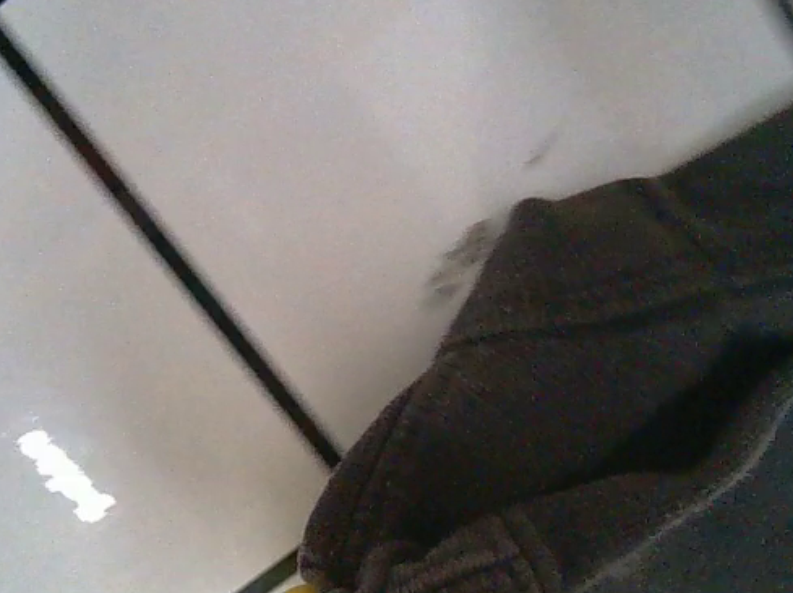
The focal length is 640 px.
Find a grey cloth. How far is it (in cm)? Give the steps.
Pixel: (646, 326)
Edges: (491, 255), (677, 528)
Size in the image = sqrt((677 - 491)^2 + (528 - 255)^2) = 330 px
Real size: about 5.5 cm
Depth = focal length * real size / size in the image = 640 * 5.5 / 330 = 10.7 cm
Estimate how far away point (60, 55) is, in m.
0.098
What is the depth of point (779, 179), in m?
0.102
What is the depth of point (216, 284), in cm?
10.4
